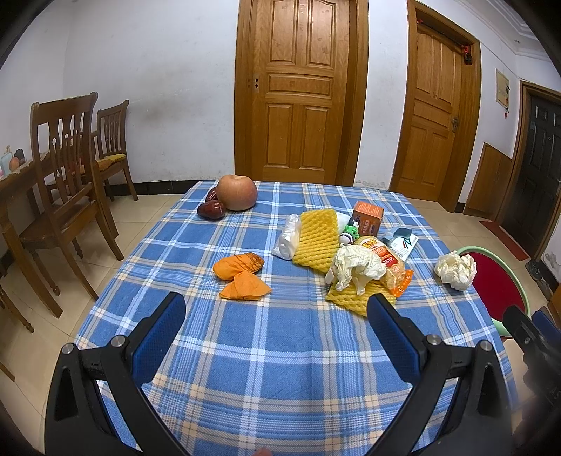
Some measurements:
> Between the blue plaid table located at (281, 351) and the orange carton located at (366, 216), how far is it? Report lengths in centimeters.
That's roughly 24.0cm.
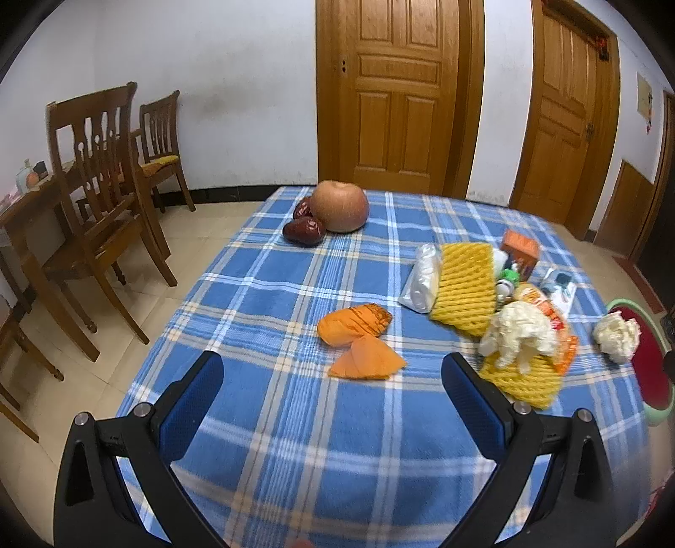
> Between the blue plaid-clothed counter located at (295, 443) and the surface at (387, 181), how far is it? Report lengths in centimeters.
That's roughly 184.1cm.
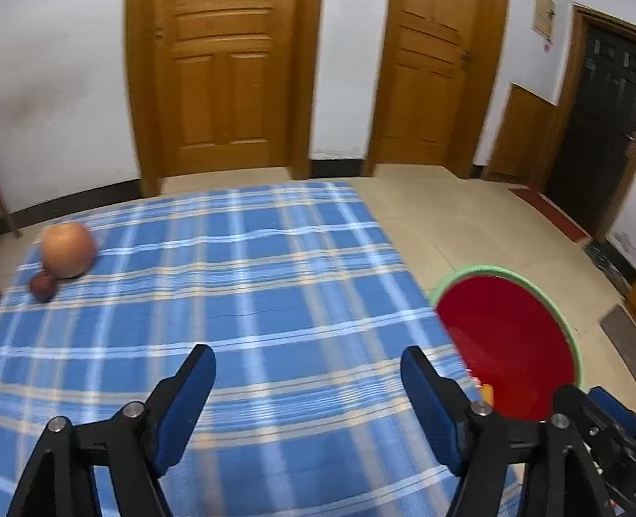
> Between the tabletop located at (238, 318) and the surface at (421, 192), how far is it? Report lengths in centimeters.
That's roughly 176.5cm.
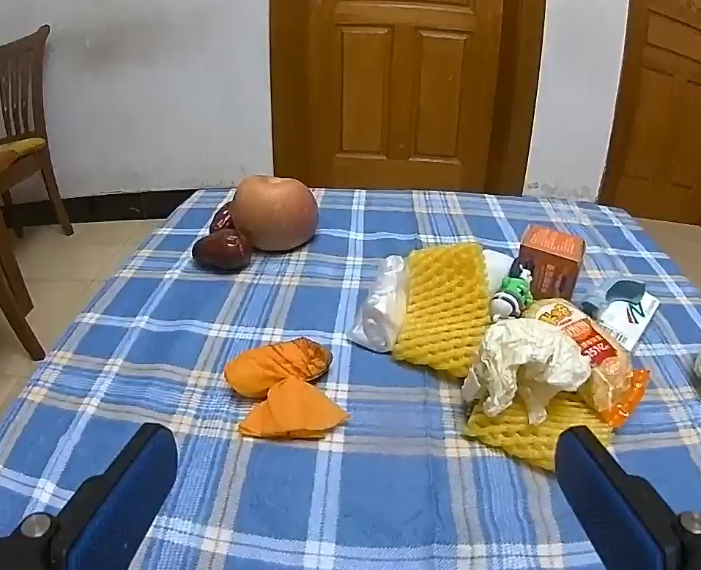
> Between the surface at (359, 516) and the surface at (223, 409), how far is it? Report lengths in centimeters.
That's roughly 10.1cm.
